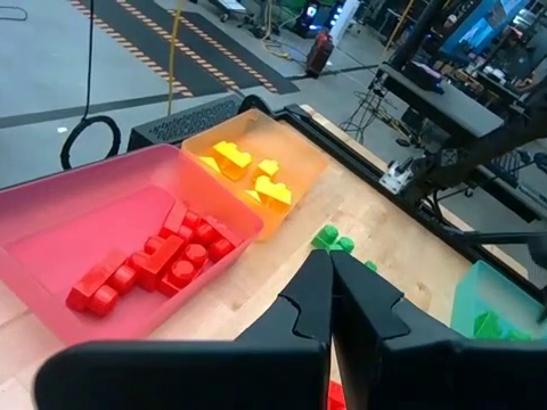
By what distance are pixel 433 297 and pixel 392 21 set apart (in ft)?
17.319

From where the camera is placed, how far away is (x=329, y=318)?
6.9cm

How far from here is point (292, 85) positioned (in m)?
3.653

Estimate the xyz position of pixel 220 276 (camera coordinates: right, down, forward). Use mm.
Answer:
(-69, 93, 486)

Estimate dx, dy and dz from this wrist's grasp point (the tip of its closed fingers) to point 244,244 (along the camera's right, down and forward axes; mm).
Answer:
(-51, 29, 350)

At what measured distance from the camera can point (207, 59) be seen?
3228 mm

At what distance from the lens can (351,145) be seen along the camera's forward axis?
966mm

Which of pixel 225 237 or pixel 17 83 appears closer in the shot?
pixel 225 237

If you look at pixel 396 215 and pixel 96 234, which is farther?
pixel 396 215

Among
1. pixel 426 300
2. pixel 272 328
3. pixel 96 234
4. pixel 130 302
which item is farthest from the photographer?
pixel 426 300

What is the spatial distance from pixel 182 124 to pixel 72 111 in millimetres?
1192

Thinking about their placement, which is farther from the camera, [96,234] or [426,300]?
[426,300]

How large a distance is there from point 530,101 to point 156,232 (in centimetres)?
61.4

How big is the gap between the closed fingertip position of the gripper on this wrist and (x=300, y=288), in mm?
32

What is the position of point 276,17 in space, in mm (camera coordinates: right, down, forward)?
(42, -2467, 4860)

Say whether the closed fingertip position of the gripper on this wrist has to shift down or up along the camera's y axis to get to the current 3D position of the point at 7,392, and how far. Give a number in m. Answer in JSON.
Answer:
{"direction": "down", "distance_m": 0.133}

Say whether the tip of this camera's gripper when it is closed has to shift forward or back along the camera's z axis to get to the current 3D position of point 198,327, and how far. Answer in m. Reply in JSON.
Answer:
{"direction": "forward", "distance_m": 0.311}

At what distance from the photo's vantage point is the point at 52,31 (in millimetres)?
2550

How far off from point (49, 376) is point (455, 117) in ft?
4.517

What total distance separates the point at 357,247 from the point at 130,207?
15.22 inches

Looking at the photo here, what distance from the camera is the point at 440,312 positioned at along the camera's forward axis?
0.628 metres

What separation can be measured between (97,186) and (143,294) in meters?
0.153

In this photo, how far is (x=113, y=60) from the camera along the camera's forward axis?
8.502ft

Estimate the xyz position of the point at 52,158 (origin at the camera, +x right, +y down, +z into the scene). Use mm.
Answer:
(-1006, -211, 1732)

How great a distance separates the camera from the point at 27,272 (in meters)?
0.328

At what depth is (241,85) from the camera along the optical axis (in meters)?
3.124

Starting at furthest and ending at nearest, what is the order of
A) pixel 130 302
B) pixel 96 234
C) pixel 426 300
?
pixel 426 300 > pixel 96 234 > pixel 130 302
